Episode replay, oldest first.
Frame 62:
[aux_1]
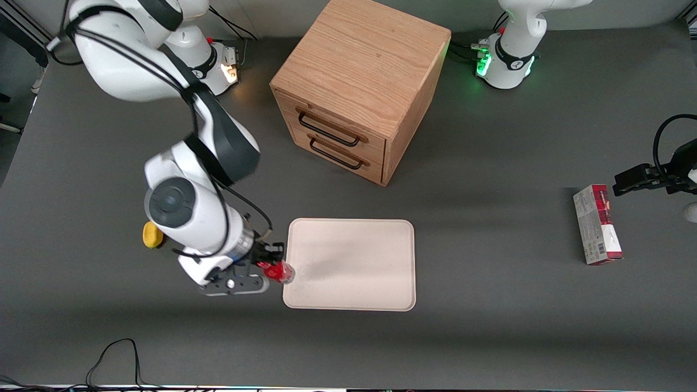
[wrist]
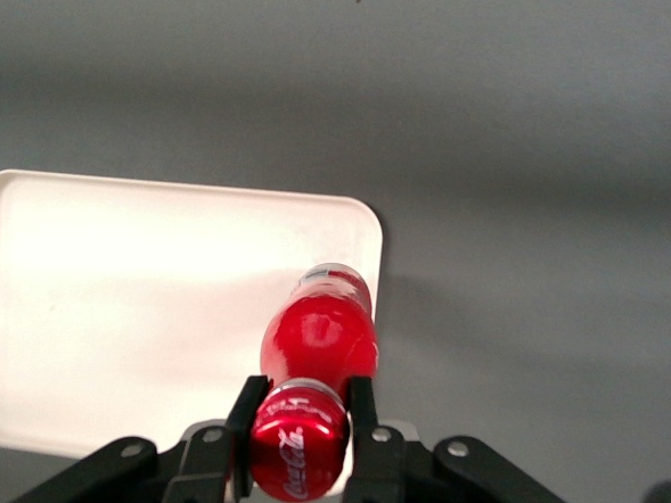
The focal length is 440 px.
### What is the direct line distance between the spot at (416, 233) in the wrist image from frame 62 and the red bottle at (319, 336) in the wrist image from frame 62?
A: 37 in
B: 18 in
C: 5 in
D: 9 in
D: 9 in

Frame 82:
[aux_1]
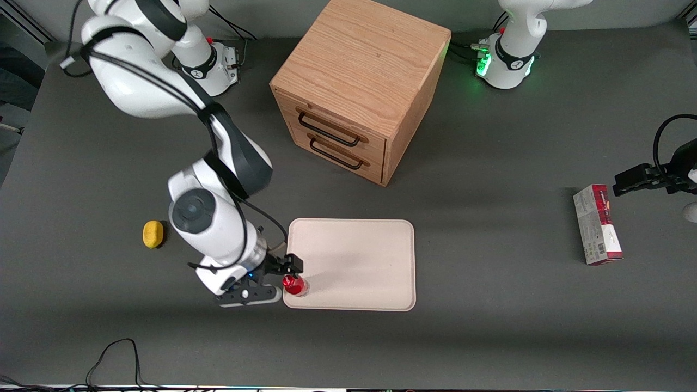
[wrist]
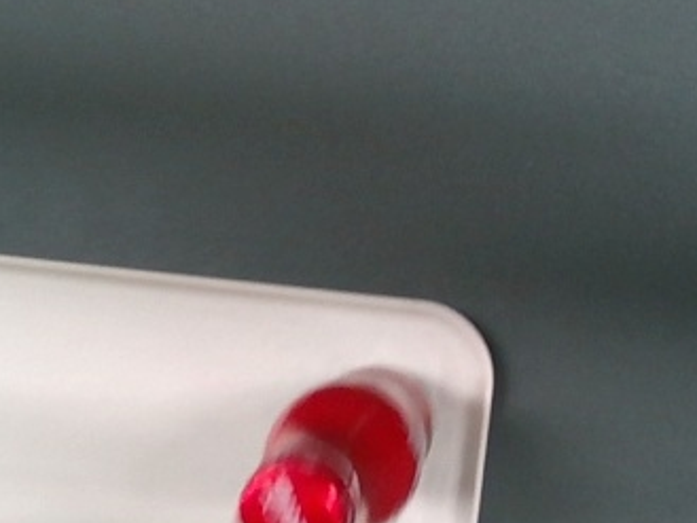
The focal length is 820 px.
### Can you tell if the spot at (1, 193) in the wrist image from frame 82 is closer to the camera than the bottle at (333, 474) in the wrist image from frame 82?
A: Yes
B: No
B: No

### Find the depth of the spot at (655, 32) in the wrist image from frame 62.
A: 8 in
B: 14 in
B: 14 in

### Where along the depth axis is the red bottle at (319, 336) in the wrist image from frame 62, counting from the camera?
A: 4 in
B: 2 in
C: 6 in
C: 6 in

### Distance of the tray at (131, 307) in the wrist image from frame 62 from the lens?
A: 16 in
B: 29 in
A: 16 in

